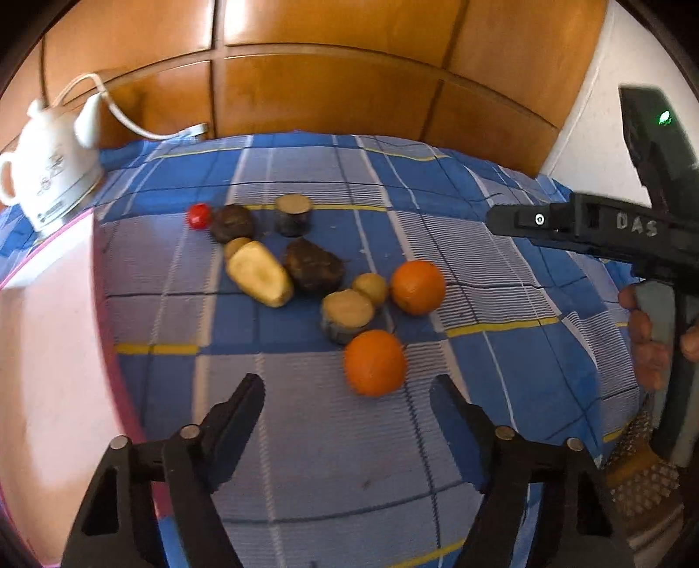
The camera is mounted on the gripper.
* **measured depth of the spot at pixel <298, 426>:** 14.1 centimetres
* **the spot at pixel <541, 264> depth value:** 28.0 centimetres
* **distance from camera to the spot at pixel <164, 323>:** 15.8 centimetres
* **more distant of the spot at pixel <246, 348> / the spot at pixel <421, 161>:** the spot at pixel <421, 161>
* **the spot at pixel <278, 412> depth from viewpoint:** 14.3 centimetres
* **viewer distance to the spot at pixel <368, 309>:** 17.2 centimetres
* **spatial distance the spot at pixel <246, 348> to the spot at pixel <278, 412>:** 4.7 centimetres
